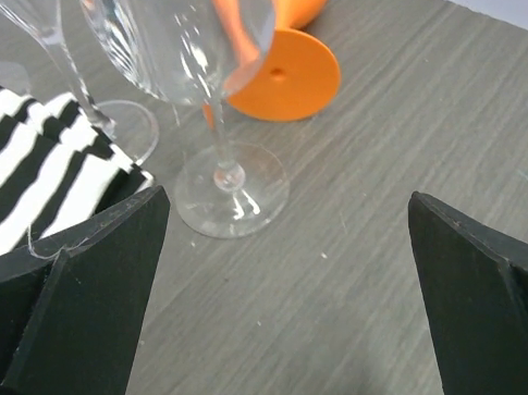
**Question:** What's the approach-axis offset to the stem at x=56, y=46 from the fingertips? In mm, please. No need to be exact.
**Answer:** Around 101 millimeters forward.

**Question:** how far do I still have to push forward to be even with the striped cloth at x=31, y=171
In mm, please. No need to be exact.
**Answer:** I'd say 68 millimeters.

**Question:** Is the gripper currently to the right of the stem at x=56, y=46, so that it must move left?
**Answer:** Yes

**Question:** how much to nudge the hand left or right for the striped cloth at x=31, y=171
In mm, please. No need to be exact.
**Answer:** I'd say 154 millimeters to the left.

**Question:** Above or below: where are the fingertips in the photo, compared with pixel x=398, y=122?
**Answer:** The fingertips appear below pixel x=398, y=122 in the photo.

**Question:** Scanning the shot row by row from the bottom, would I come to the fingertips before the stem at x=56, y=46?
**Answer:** Yes.

